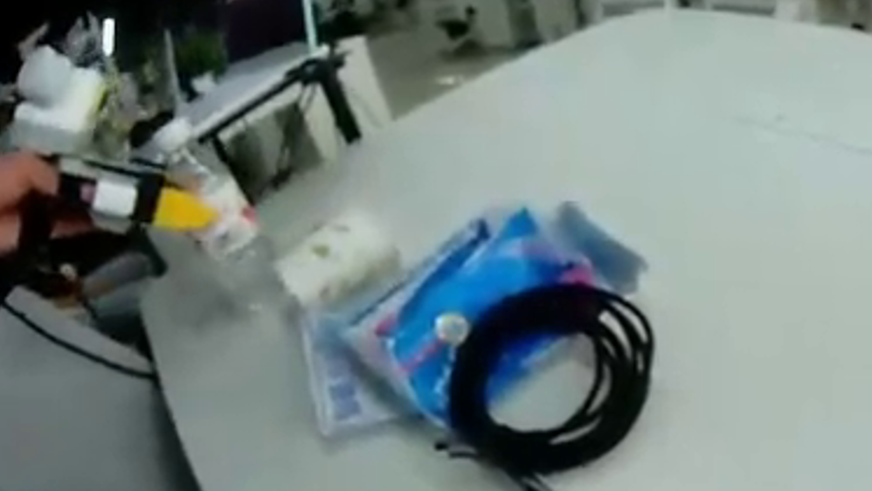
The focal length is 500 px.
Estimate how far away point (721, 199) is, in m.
0.351
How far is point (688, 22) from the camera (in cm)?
84.8
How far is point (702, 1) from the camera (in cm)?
223.6
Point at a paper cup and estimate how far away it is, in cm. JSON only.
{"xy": [328, 263], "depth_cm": 34.1}
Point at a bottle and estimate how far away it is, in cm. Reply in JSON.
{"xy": [213, 220], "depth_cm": 32.8}
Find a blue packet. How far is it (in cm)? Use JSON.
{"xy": [424, 321], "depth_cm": 28.0}
